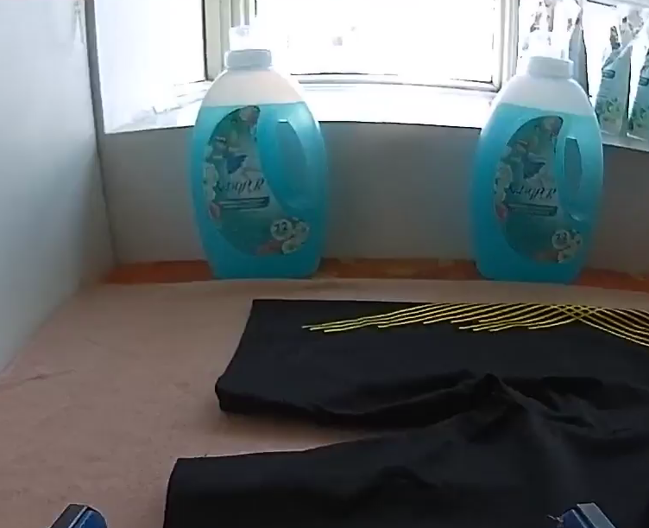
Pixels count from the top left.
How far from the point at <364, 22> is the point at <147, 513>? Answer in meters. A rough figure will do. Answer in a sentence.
The vector from the point at <147, 513> to the point at <364, 22> has a length of 1.35 m.
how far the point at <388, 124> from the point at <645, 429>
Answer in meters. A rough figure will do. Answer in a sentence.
The estimated distance from the point at <645, 429> to the point at <388, 124> is 0.47 m.
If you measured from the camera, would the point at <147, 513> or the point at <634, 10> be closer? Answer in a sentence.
Of the point at <634, 10> and the point at <147, 513>, the one nearer the lens is the point at <147, 513>.
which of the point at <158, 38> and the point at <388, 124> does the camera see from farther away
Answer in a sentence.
Of the point at <158, 38> and the point at <388, 124>, the more distant from the viewpoint is the point at <158, 38>.
